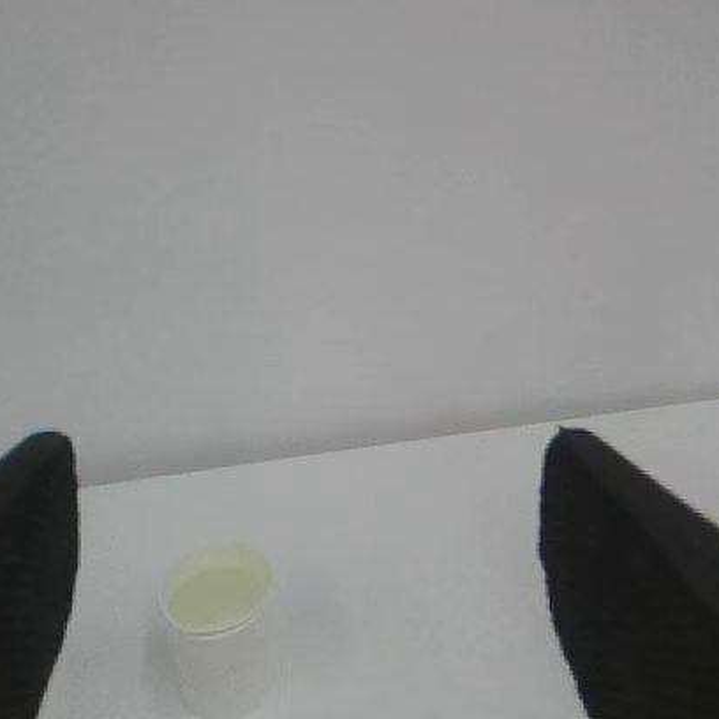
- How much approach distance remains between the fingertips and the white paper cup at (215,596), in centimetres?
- 29.3 cm
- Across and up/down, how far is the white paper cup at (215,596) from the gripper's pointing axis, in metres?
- left by 0.048 m, then down by 0.279 m
